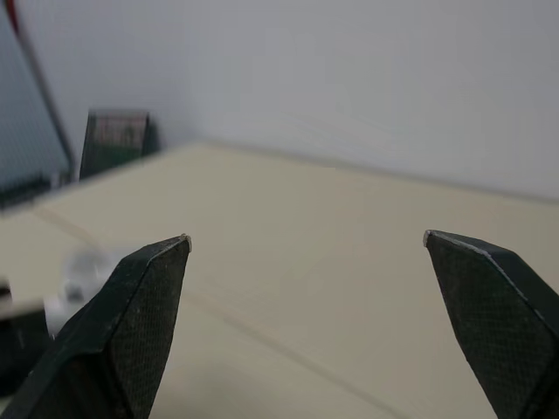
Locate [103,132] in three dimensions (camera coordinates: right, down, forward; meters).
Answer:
(-0.530, -0.236, 1.013)

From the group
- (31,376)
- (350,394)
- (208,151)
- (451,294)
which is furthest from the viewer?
(208,151)

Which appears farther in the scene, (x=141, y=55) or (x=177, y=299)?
(x=141, y=55)

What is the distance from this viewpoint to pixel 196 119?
2.729 feet

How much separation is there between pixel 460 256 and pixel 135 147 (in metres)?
0.98

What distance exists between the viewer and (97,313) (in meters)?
0.06

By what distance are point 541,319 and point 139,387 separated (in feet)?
0.24

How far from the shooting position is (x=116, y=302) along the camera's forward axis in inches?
2.50

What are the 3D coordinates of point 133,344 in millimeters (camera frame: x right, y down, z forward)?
(-28, 25, 64)

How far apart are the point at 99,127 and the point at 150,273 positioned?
1.12 metres

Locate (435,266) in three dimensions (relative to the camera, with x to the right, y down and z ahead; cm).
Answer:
(4.5, 1.6, 9.8)

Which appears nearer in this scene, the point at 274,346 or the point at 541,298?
the point at 541,298

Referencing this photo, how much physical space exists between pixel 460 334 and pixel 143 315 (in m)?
0.07

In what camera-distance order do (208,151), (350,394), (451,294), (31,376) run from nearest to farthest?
(31,376) → (451,294) → (350,394) → (208,151)

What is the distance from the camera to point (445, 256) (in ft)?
0.30

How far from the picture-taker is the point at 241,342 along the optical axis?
0.30 metres

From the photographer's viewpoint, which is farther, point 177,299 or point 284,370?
point 284,370

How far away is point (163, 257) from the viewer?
0.269 feet

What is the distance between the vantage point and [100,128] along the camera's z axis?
1018 mm

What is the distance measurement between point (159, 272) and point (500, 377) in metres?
0.07

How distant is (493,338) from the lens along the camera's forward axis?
0.07m

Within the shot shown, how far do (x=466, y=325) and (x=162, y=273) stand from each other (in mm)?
73

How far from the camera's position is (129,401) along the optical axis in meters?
0.06
